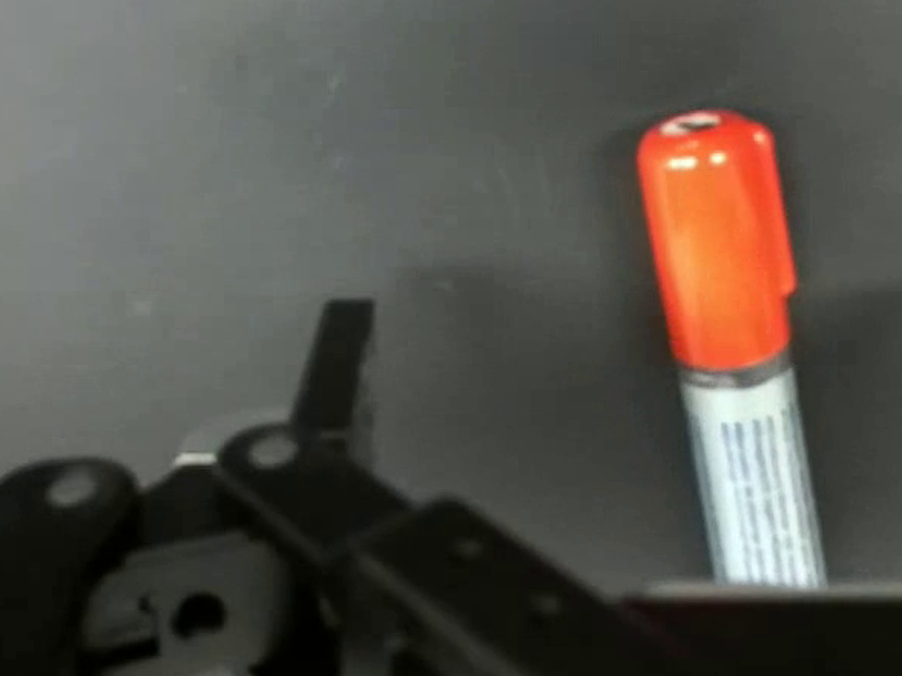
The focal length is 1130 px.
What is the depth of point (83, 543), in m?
0.100
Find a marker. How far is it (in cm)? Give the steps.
Location: (711, 187)
Opposite edges: (677, 362), (790, 343)
Size in pixels = sqrt((790 - 677)^2 + (362 - 343)^2) = 115 px
True size ≈ 1.7 cm
Depth = focal length * true size / size in pixels = 1130 * 1.7 / 115 = 16.7 cm
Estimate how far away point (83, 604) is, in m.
0.094
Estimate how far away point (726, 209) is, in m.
0.163
